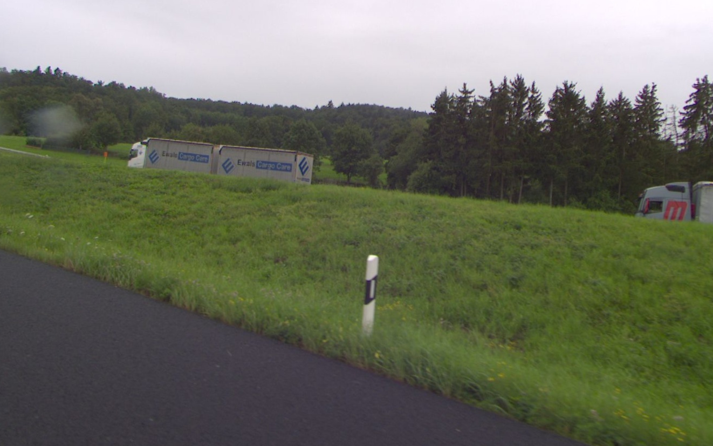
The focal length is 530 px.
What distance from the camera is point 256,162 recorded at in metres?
43.8

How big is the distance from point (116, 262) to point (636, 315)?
7.64 meters

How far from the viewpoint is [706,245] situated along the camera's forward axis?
10.3 m

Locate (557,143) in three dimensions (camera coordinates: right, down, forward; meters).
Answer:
(24.01, -9.16, 62.33)

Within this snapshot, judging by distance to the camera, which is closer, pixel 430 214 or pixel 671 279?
pixel 671 279

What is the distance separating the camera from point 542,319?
787 cm

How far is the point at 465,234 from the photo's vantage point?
11453 millimetres

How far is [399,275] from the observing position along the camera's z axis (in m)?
9.66

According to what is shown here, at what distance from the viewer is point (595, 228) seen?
1149 cm

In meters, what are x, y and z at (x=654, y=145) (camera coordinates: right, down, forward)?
(39.76, -9.93, 69.27)

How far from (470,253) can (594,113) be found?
200ft

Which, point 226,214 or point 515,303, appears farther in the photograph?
point 226,214

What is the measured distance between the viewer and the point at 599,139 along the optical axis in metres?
62.7

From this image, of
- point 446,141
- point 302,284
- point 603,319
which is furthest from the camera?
point 446,141

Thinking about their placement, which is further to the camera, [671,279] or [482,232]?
[482,232]

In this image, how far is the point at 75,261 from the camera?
8.03m

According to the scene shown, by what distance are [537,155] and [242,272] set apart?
2282 inches

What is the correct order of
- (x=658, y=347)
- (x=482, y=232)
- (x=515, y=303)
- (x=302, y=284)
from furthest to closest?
(x=482, y=232)
(x=302, y=284)
(x=515, y=303)
(x=658, y=347)

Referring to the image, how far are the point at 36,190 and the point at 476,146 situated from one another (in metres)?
54.5

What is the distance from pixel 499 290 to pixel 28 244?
7831 millimetres

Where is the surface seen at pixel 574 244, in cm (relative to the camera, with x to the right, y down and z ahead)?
(438, 42, 1056)

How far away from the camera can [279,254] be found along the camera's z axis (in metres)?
11.0

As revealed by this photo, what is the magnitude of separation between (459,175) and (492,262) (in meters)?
53.3
